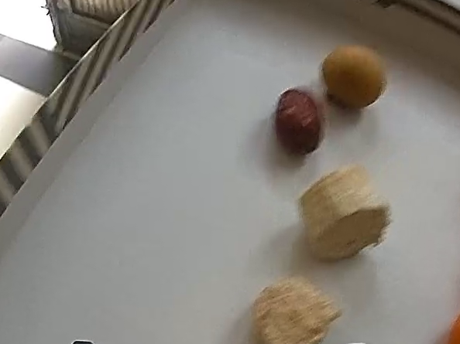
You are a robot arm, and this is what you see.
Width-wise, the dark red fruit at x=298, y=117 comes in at 0.02 m.
